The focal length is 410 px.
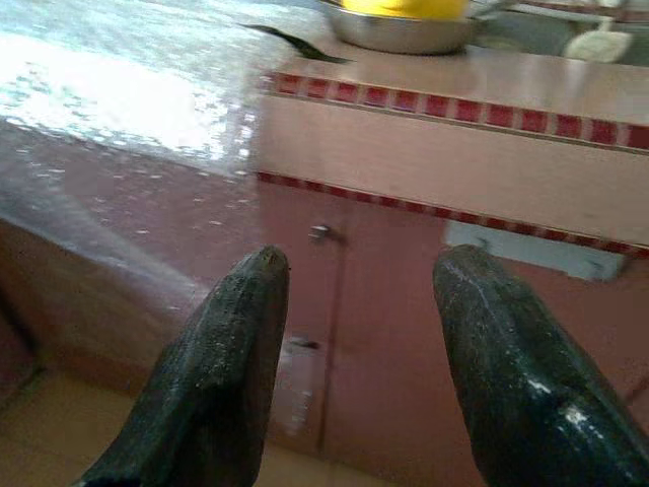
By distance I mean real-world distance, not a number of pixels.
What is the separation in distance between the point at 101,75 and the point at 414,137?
8.81 inches

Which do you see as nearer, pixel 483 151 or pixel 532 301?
pixel 532 301

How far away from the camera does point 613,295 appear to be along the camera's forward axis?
346 mm

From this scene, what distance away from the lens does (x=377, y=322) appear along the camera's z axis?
46.1 cm

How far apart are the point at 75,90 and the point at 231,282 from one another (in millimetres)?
297

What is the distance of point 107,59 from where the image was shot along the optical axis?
0.959 ft

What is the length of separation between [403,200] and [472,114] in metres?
0.074

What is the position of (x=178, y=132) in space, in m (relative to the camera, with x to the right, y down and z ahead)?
(-0.099, -0.072, 0.280)

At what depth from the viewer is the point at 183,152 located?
0.284 m

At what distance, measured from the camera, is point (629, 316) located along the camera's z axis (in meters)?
0.354

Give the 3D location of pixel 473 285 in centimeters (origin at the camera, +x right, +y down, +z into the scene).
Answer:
(2.9, 0.9, 7.9)

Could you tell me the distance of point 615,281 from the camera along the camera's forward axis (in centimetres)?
33.7

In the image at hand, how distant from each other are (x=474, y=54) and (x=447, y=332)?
323mm

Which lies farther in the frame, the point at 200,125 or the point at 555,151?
the point at 200,125

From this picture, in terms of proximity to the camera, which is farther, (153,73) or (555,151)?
(153,73)

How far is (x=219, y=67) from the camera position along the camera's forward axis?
269 millimetres

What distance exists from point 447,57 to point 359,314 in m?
0.273

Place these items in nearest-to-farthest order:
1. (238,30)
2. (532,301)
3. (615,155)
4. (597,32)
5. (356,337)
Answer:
(532,301)
(615,155)
(238,30)
(356,337)
(597,32)

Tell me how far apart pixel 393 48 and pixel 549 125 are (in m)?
0.146

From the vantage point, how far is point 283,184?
12.47 inches

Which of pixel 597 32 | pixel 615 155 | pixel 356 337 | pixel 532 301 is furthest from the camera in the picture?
pixel 597 32

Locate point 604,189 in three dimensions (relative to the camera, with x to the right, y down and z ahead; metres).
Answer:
(0.168, -0.029, 0.244)

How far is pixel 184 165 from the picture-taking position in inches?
11.37
